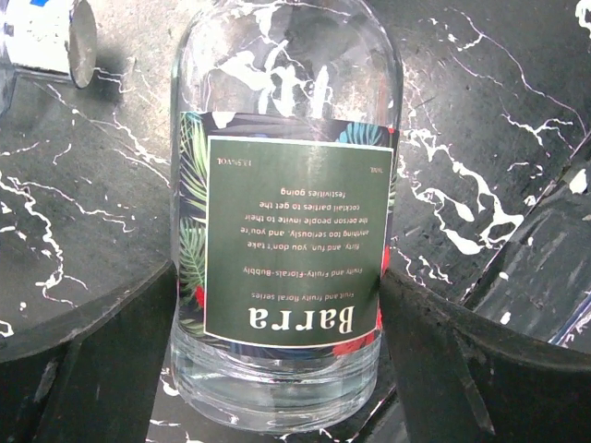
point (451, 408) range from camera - 8.4 centimeters
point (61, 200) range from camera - 20.0 centimeters
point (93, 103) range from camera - 19.5 centimeters
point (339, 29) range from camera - 11.9 centimeters
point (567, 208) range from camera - 25.0 centimeters
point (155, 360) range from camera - 12.0 centimeters
